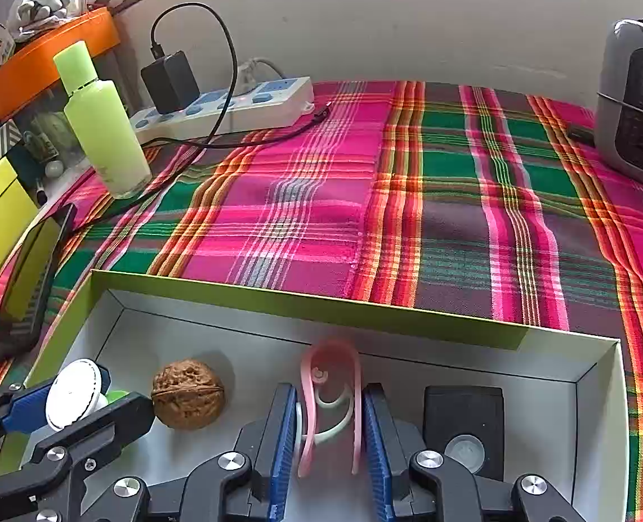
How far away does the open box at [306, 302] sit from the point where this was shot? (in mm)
121 millimetres
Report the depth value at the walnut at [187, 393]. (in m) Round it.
0.12 metres
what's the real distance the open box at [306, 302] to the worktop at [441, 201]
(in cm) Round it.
12 centimetres
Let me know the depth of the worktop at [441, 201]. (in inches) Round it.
8 inches
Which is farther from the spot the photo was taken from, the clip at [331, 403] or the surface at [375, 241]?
the surface at [375, 241]
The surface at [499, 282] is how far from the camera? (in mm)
151 millimetres
